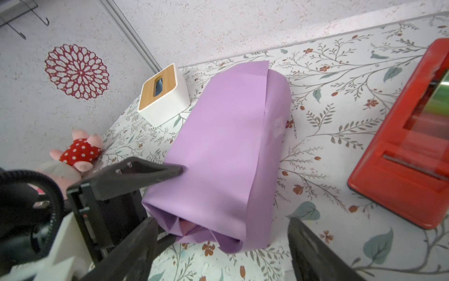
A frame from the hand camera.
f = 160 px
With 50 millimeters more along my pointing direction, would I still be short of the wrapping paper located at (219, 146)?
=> yes
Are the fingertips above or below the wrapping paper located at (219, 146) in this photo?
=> below
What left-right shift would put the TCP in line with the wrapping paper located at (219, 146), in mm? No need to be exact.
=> 6 millimeters left
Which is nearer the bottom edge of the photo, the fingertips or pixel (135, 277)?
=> pixel (135, 277)
